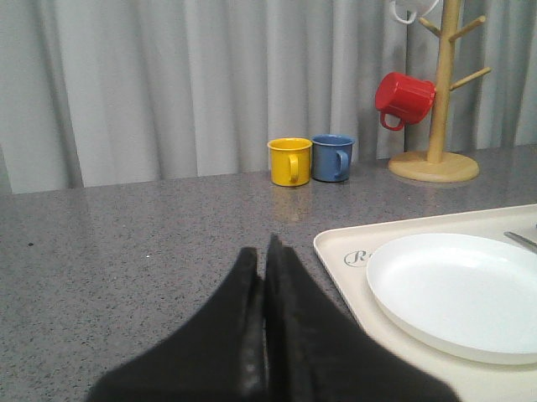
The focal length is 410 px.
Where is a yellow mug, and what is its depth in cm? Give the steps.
Location: (289, 162)
Edge pixels: (270, 162), (310, 162)
Size in the image = 310 - 270 = 40 px
Real size ≈ 6.8 cm
Depth = focal length × real size / size in the image = 410 × 6.8 / 40 = 69.7 cm
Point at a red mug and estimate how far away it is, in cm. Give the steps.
Location: (403, 100)
Edge pixels: (375, 96), (430, 111)
Size in the image = √((430 - 375)² + (111 - 96)²) = 57 px
Real size ≈ 9.3 cm
Depth = focal length × real size / size in the image = 410 × 9.3 / 57 = 66.9 cm
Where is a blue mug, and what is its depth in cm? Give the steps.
Location: (332, 158)
Edge pixels: (312, 158), (351, 158)
Size in the image = 351 - 312 = 39 px
Real size ≈ 6.7 cm
Depth = focal length × real size / size in the image = 410 × 6.7 / 39 = 70.4 cm
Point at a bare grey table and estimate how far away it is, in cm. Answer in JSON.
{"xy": [127, 243], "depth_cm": 52.7}
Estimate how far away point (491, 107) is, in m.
0.824
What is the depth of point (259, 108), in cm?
75.4
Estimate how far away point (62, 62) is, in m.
0.665
